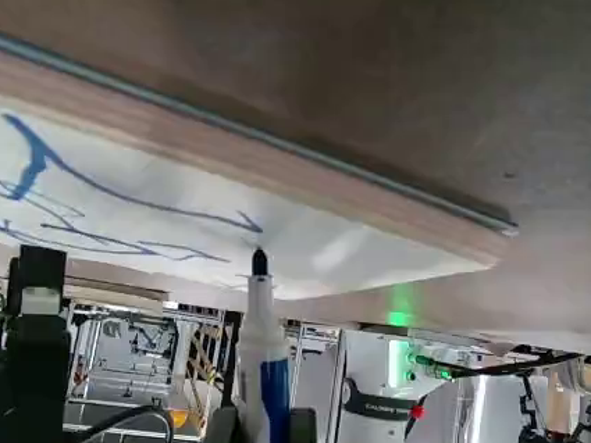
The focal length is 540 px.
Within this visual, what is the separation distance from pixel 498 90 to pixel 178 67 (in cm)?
4.5

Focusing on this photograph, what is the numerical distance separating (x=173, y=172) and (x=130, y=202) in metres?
0.028

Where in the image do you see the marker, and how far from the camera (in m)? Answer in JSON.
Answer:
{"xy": [257, 364], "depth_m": 0.140}

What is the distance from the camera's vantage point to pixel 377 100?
81 mm

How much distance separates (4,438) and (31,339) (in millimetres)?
45

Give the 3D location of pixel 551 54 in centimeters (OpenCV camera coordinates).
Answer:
(3.0, -1.9, 6.2)

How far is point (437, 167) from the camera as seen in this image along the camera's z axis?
0.104 m

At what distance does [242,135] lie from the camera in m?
0.097

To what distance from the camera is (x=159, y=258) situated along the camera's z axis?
0.203 meters

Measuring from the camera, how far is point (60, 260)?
0.872ft

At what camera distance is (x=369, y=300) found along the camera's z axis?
1.344 ft

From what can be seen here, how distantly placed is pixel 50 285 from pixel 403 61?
9.36 inches

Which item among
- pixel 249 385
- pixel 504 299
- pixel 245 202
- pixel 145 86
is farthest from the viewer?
pixel 504 299

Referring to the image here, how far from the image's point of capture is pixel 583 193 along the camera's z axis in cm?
10.7

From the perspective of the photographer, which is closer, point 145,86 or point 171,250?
point 145,86

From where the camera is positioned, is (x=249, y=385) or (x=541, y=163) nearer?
(x=541, y=163)

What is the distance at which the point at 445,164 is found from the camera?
0.336 feet

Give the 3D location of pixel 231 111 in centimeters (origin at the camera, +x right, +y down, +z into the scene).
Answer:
(-1.1, -1.9, 9.3)
